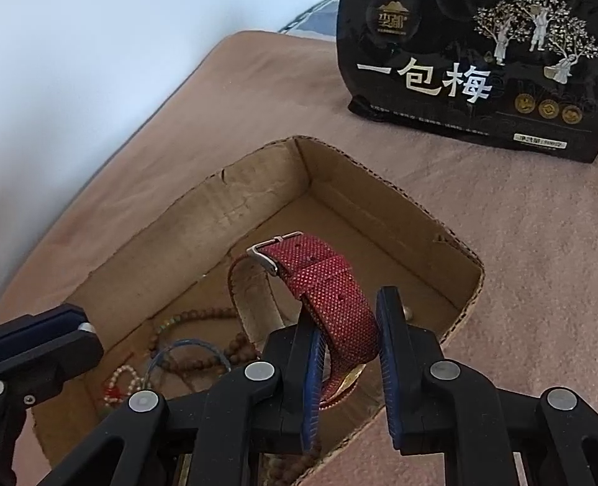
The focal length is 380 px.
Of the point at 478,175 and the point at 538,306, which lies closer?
the point at 538,306

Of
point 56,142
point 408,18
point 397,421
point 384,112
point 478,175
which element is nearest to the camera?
point 397,421

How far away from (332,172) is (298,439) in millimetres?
207

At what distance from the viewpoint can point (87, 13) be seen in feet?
1.01

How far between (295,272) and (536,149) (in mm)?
270

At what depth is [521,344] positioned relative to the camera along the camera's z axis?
0.20m

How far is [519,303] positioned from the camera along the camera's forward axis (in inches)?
8.39

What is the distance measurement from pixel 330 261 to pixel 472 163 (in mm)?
229

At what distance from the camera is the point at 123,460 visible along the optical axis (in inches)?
2.24

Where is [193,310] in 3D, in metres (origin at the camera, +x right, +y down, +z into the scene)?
(-0.075, 0.048, 0.261)

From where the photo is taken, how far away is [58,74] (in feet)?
1.04

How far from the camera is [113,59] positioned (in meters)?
0.36

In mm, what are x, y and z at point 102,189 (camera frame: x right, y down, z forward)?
(-214, -51, 373)

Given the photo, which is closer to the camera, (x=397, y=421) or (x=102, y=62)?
(x=397, y=421)

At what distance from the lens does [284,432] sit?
0.230ft

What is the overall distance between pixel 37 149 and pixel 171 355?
0.891 ft

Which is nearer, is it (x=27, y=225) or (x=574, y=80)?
(x=574, y=80)

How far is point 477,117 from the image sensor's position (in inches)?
10.57

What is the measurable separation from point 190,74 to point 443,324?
0.43 metres

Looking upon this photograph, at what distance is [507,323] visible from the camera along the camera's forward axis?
0.687 feet

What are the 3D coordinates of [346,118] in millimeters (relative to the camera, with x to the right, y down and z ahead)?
(44, -117, 343)

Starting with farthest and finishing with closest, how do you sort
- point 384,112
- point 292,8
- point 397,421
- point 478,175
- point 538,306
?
point 292,8 > point 384,112 > point 478,175 > point 538,306 > point 397,421

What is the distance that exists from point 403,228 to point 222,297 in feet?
0.44
